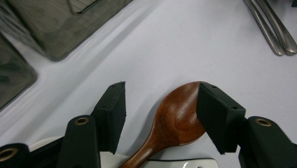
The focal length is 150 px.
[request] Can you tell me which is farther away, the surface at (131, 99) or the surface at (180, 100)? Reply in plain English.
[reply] Comparing the surface at (131, 99) with the surface at (180, 100), the object at greater depth is the surface at (131, 99).
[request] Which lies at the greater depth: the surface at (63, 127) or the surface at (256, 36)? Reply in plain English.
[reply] Between the surface at (63, 127) and the surface at (256, 36), the more distant from the lens is the surface at (256, 36).
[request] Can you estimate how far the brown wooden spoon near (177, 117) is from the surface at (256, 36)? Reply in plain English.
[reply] As the crow flies, the surface at (256, 36) to the brown wooden spoon near (177, 117) is 177 millimeters.
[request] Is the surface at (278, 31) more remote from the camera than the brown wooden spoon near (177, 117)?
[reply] yes
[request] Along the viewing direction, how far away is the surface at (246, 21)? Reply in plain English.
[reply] The surface at (246, 21) sits 214 millimeters from the camera.
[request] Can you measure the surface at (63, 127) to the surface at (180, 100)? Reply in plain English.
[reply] The 3D distance between the surface at (63, 127) and the surface at (180, 100) comes to 93 millimeters.
